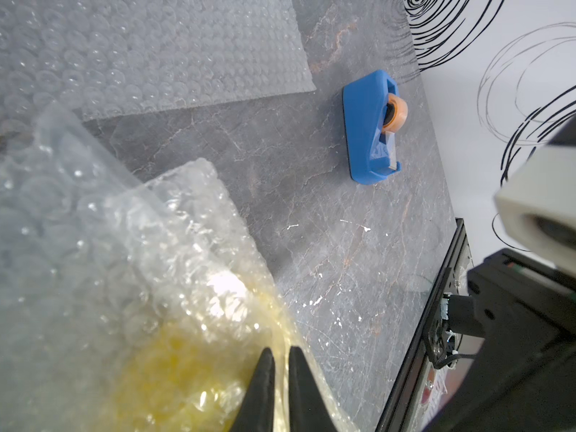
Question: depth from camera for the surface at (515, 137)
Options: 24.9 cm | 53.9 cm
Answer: 53.9 cm

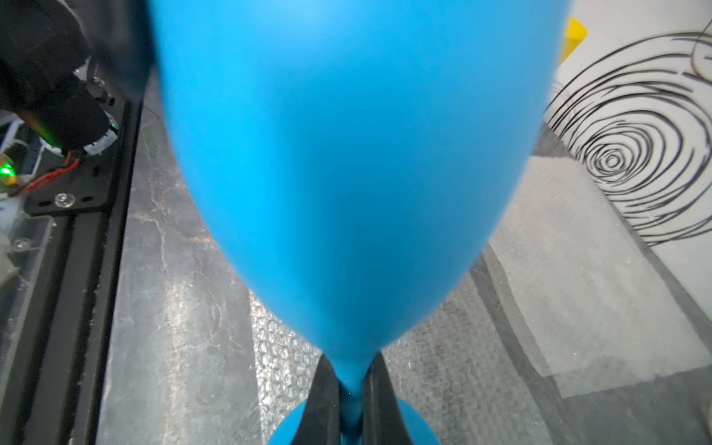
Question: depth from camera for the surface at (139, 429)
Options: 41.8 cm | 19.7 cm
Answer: 19.7 cm

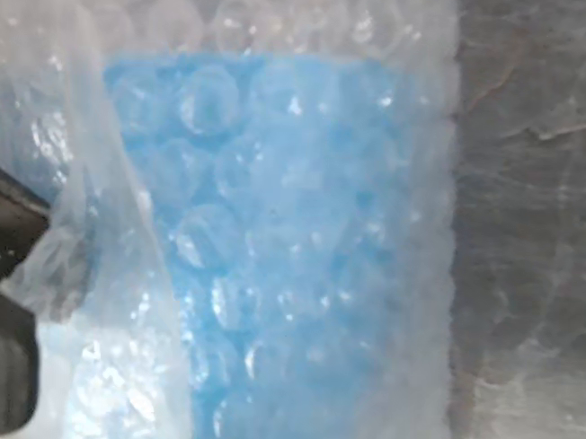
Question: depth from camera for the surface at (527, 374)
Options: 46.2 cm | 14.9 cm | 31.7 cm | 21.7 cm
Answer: 14.9 cm

